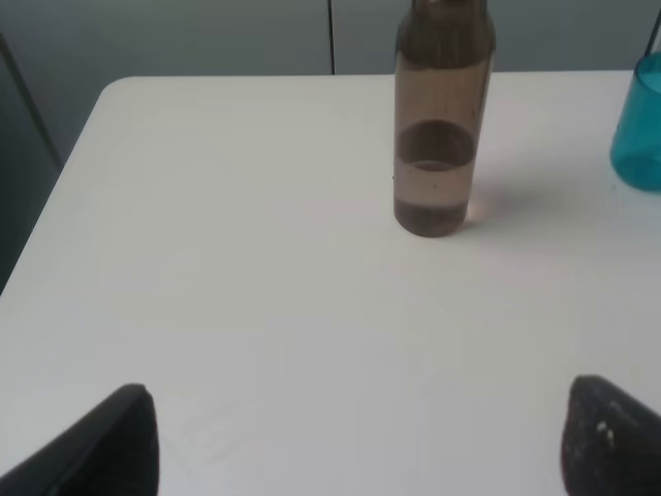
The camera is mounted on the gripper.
Query: Distance from the point at (394, 287) to the point at (246, 216) (cm)?
Result: 14.4 cm
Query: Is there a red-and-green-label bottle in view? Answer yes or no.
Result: no
